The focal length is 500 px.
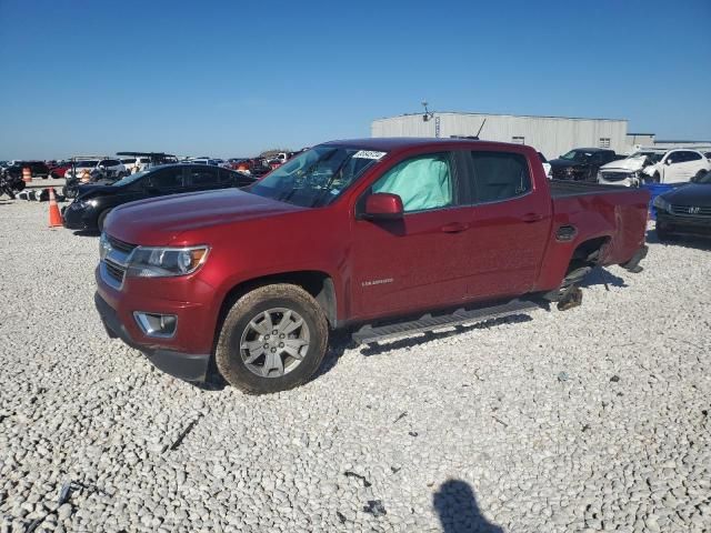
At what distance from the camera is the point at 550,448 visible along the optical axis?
3.04m

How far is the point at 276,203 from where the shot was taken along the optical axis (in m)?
3.88

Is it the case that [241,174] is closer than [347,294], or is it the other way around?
[347,294]

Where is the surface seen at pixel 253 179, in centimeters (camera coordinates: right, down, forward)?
(-249, -214, 1217)

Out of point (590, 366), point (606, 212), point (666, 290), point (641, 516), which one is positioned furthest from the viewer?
point (666, 290)

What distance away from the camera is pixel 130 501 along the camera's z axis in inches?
99.8

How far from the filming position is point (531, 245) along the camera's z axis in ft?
15.0

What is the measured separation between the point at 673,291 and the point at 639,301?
795 mm

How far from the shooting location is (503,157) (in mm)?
4570

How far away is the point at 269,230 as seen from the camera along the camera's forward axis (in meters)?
3.40

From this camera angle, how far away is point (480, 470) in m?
2.83

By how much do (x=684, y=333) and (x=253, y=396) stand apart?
13.6 feet

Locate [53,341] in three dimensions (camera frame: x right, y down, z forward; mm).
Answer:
(-2753, 685, 4535)

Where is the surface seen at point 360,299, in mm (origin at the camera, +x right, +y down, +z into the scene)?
(38, 248, 3762)

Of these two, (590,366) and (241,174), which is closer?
(590,366)

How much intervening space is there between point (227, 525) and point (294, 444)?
0.72 meters

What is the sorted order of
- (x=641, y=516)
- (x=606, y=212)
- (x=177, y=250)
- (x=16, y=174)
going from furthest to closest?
(x=16, y=174)
(x=606, y=212)
(x=177, y=250)
(x=641, y=516)

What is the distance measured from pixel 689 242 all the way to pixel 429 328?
8284 mm

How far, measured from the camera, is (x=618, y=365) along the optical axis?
4.15 meters

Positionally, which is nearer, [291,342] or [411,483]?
[411,483]

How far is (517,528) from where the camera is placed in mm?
2420

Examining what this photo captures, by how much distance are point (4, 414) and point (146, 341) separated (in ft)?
3.42

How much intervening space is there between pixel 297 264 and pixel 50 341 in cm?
271
